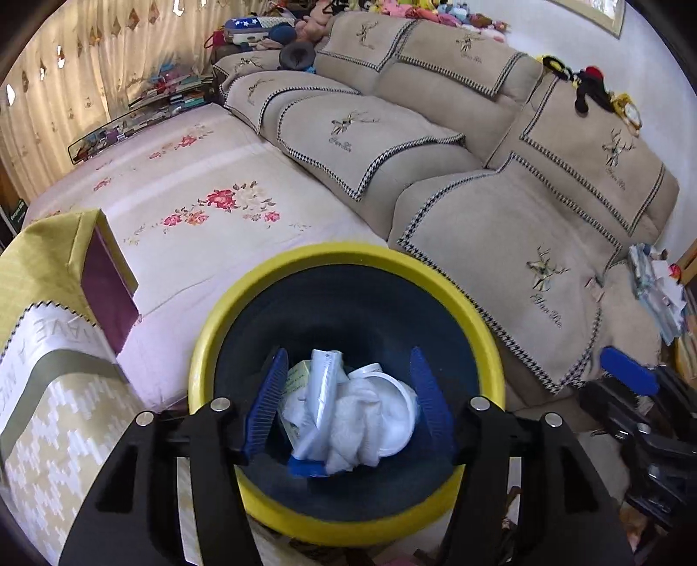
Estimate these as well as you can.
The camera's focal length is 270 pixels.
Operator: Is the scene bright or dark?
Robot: fairly bright
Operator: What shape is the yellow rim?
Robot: round
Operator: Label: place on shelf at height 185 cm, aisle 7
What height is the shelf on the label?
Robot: 185 cm
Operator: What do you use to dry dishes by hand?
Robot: a dish towel
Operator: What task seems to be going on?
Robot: putting trash in a bin
Operator: Estimate depth: the yellow bin at pixel [279, 288].
Robot: Somewhere near 214 mm.
